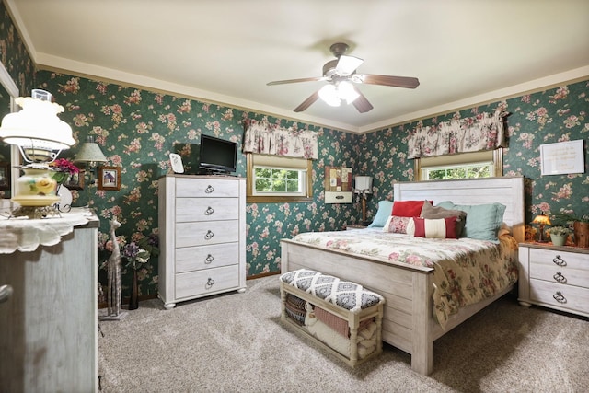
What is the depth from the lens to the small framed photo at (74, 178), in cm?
264.2
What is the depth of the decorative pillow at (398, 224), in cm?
328.5
